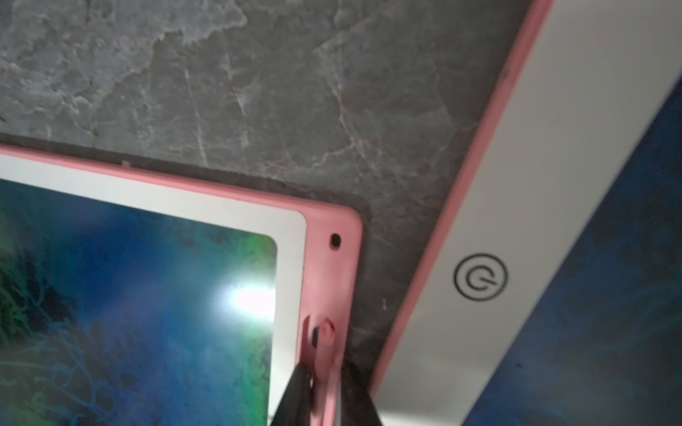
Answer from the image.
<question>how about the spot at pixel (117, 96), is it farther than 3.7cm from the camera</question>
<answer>yes</answer>
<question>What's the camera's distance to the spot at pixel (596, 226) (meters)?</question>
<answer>0.067m</answer>
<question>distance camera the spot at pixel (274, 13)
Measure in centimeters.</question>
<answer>7.0cm</answer>
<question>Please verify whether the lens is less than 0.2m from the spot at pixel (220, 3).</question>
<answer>yes</answer>
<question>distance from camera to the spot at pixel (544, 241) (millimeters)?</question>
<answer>70mm</answer>
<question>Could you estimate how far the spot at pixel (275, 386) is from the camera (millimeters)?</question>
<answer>99mm</answer>
